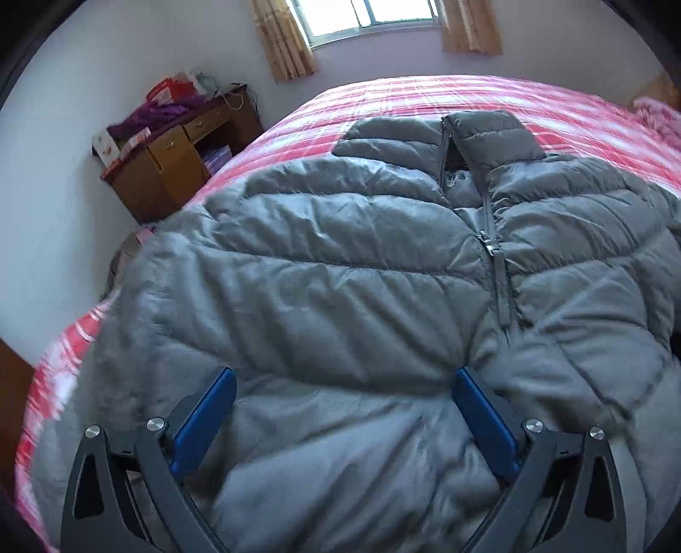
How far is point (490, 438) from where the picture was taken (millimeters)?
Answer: 66 mm
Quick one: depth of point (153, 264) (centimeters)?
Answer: 13.7 cm
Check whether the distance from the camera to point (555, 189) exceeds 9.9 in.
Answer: no
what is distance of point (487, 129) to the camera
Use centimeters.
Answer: 16.6 cm
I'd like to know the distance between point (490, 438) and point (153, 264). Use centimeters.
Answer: 19.6 cm
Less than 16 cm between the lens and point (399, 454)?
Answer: yes
